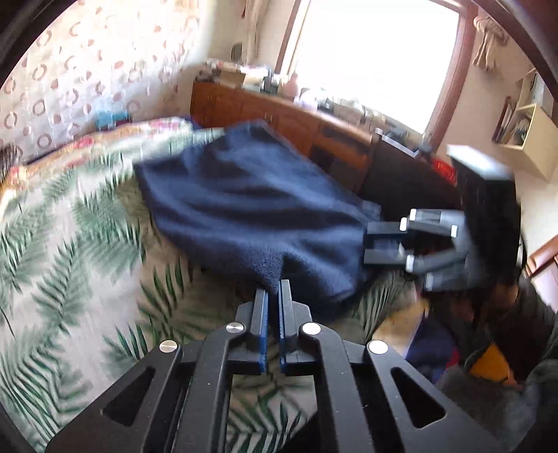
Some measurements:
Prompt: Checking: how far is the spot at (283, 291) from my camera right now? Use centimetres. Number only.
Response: 11.1

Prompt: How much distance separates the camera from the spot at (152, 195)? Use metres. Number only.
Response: 0.219

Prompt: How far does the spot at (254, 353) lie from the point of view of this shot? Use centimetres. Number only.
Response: 7.0

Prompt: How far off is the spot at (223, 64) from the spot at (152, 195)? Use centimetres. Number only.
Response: 184.6

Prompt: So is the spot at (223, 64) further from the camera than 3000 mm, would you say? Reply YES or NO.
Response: NO

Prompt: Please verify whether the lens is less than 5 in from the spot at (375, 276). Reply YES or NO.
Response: NO

